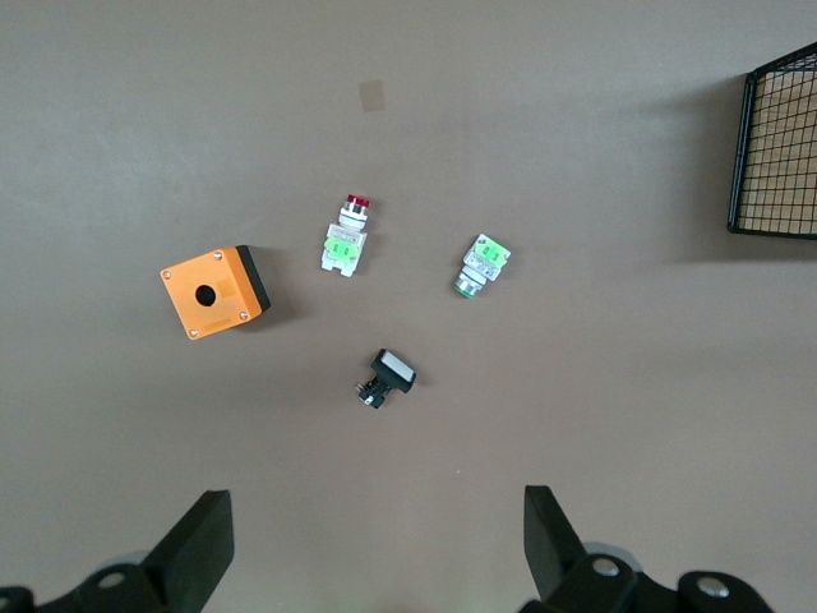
How far is it, along the gripper's heading, from the fingertips to the orange box at (217, 290)? [centimetres]
33.7
How far to the left or right of where the gripper is pointing is the orange box at (217, 290)? [centimetres]
left: 18.6
